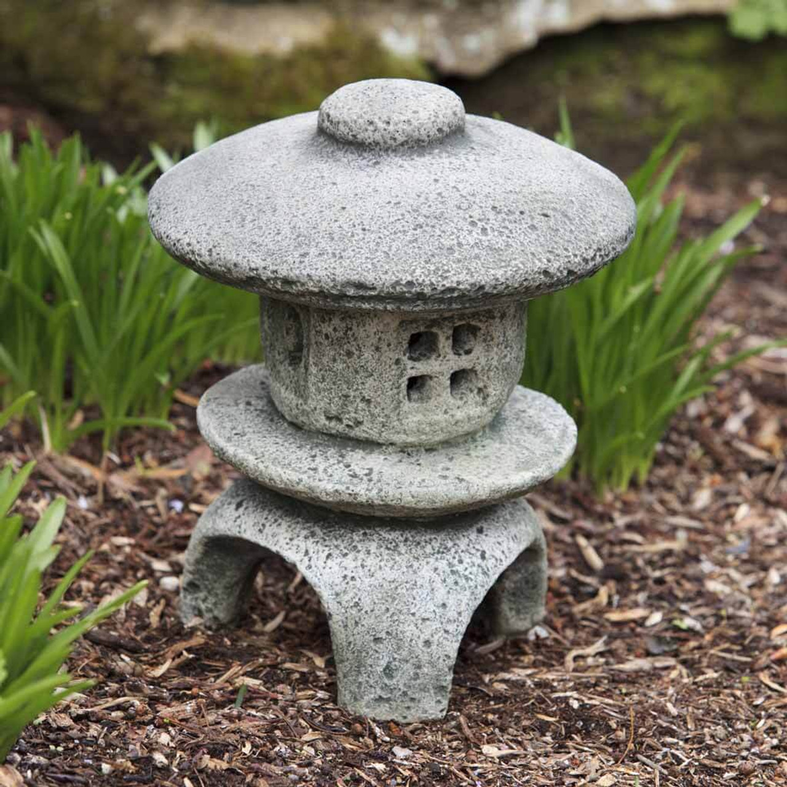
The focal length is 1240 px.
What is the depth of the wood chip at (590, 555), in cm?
333.8
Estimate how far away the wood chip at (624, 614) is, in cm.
311.9
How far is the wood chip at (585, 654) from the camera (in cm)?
293.8
